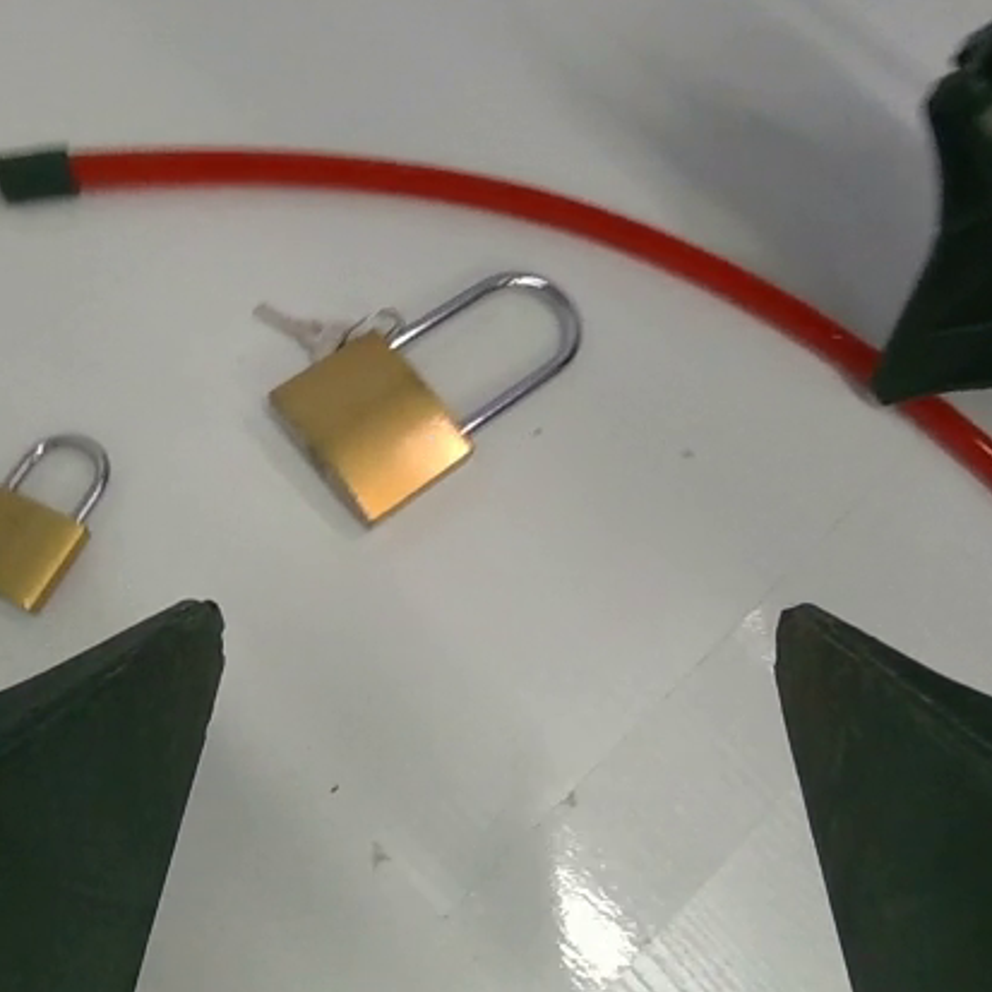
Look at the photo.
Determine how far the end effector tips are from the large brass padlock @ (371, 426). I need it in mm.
Around 174 mm, I'd say.
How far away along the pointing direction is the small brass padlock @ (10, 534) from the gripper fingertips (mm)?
98 mm from the fingertips.
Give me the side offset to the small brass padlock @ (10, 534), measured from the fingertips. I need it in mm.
Probably 155 mm left.
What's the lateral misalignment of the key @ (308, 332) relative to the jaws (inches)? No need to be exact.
That's 3 in left.
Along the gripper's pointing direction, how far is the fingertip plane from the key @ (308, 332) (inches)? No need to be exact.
Around 7 in forward.
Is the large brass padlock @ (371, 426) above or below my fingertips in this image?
The large brass padlock @ (371, 426) appears above the fingertips in the image.
